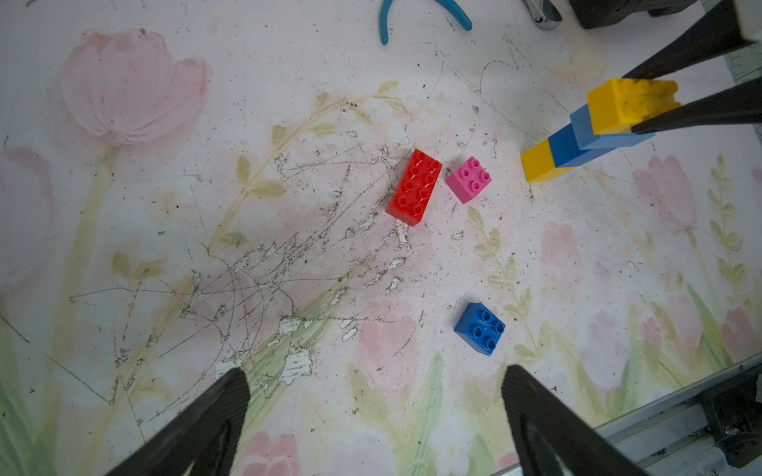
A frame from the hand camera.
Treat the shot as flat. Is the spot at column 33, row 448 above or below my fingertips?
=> below
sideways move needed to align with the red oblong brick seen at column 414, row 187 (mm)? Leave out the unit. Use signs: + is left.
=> -36
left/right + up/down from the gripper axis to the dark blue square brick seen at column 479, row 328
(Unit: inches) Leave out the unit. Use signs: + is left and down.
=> [-3.6, 3.5]
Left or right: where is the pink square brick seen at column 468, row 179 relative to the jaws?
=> right
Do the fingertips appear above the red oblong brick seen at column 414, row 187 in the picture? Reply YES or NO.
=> NO
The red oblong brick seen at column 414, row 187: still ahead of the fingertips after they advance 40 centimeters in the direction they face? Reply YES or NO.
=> NO
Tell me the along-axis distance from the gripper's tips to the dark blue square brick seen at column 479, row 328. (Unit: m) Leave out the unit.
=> 0.112
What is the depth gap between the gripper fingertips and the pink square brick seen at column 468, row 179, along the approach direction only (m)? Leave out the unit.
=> 0.200
